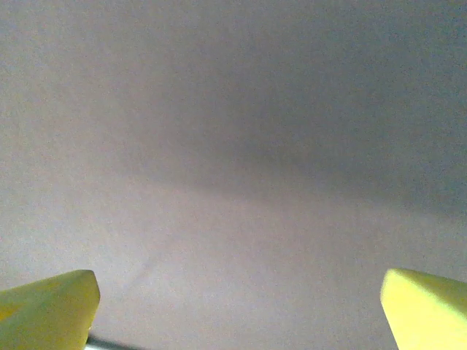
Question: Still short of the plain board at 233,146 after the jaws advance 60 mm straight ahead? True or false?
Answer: True

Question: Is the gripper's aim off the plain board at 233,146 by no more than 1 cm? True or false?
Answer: False

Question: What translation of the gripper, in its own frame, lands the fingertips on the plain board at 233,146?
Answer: 2 mm left; 21 mm up; 73 mm forward

